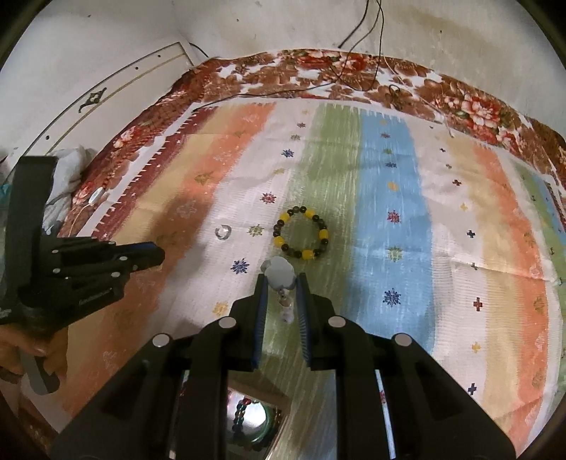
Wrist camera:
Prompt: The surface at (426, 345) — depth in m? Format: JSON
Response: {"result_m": 0.179}

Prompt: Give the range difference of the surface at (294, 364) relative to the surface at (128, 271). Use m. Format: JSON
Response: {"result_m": 0.061}

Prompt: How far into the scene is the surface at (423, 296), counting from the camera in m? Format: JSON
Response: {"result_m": 0.216}

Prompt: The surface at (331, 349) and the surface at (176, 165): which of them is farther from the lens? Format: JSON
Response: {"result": "surface at (176, 165)"}

